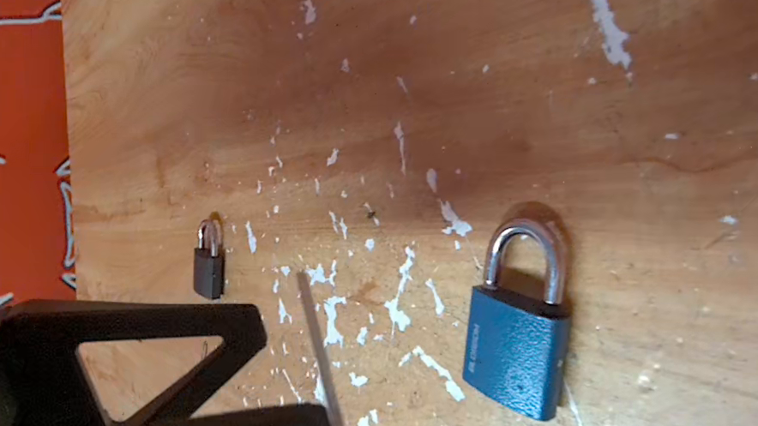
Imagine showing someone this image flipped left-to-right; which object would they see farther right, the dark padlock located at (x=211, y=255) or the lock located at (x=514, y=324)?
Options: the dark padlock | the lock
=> the dark padlock
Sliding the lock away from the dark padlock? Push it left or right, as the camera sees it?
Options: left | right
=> right
